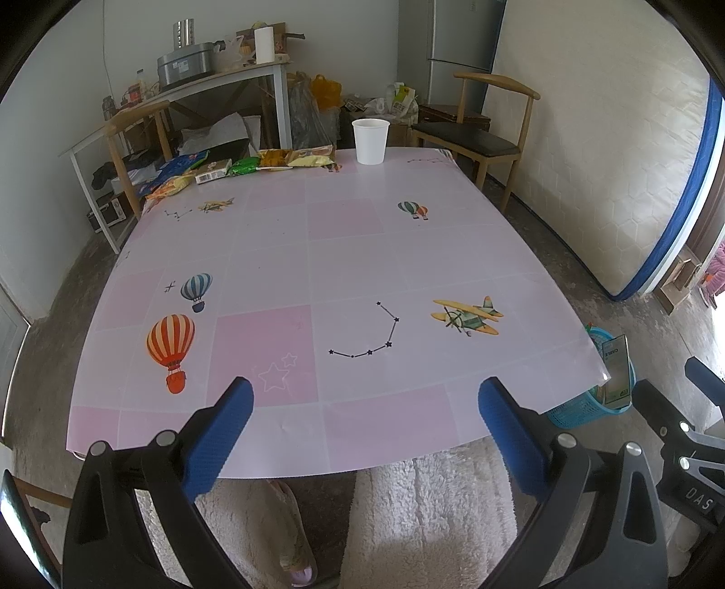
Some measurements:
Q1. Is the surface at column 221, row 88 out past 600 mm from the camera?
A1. Yes

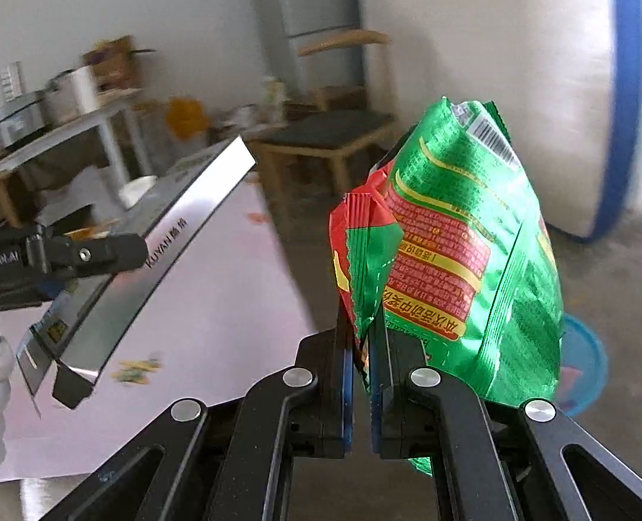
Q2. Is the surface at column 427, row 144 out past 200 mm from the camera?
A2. No

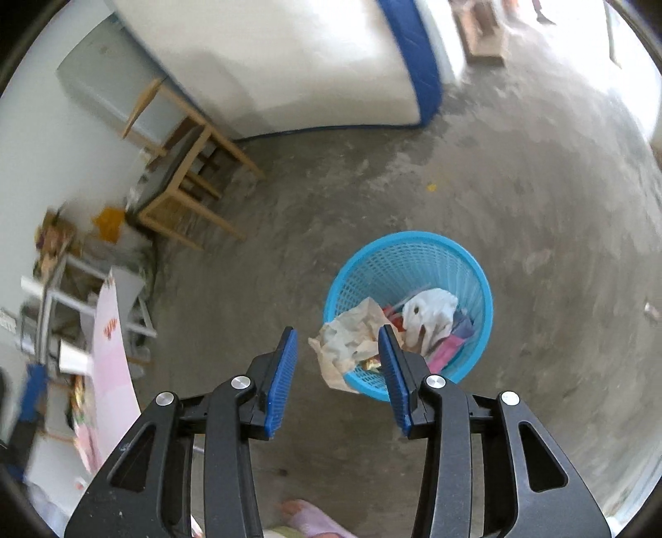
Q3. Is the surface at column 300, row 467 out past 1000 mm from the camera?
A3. No

